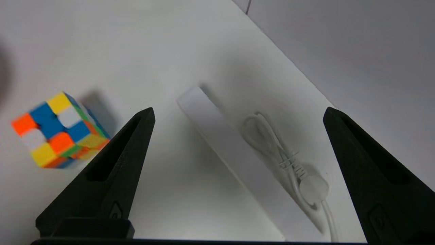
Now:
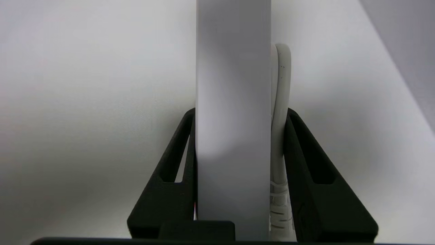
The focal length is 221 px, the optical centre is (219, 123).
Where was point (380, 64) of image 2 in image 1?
[324, 100]
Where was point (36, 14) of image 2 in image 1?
[142, 104]
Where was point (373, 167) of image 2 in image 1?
[334, 160]
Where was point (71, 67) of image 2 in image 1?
[160, 127]
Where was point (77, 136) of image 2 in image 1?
[167, 162]
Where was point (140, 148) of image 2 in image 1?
[199, 164]
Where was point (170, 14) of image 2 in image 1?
[204, 93]
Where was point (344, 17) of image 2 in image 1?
[297, 78]
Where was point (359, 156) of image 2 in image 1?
[323, 155]
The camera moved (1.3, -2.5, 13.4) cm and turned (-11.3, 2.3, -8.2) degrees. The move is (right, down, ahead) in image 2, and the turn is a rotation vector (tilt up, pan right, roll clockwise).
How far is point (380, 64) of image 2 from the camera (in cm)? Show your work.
Same point in image 1: (324, 100)
Lens distortion: small
Without the rotation = (324, 100) rotated by (11.3, -2.3, 8.2) degrees = (322, 71)
Shift in x = 322 - 380 = -58 px
Pixels from centre = 322 - 219 = 103 px
Depth = (focal length * move right - pixels from centre * move ahead) / shift = (221 * 1.3 - 103 * 13.4) / (-58) = (287.3 - 1380.2) / (-58) = -1092.9 / (-58) = 18.8 cm
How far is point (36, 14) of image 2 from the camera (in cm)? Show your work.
Same point in image 1: (142, 104)
Lens distortion: small
Without the rotation = (142, 104) rotated by (11.3, -2.3, 8.2) degrees = (135, 46)
Shift in x = 135 - 36 = 99 px
Pixels from centre = 135 - 219 = -84 px
Depth = (focal length * move right - pixels from centre * move ahead) / shift = (221 * 1.3 - (-84) * 13.4) / 99 = (287.3 - (-1125.6)) / 99 = 1412.9 / 99 = 14.3 cm
